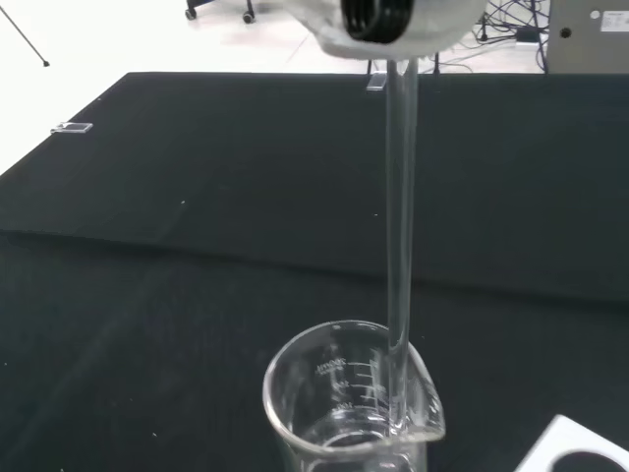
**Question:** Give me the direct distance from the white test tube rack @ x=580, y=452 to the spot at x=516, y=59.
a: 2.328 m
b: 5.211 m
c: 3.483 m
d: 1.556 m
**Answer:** a

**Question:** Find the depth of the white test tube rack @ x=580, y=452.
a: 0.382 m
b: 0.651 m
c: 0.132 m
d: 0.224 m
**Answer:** d

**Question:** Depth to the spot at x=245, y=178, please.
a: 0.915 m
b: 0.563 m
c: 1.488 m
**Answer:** b

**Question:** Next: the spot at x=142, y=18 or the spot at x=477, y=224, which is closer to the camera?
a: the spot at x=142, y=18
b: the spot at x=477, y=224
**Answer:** b

